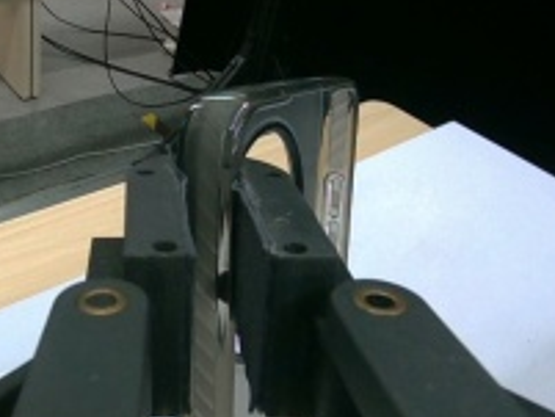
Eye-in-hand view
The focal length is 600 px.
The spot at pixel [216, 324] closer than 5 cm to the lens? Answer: no
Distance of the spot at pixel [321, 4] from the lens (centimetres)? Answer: 146.2 cm
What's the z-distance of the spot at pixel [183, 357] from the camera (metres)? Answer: 0.081 m
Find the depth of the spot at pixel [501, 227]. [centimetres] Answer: 58.6 cm
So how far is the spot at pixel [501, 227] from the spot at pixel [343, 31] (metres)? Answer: 0.958 m
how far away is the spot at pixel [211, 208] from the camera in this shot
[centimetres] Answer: 10.5 cm
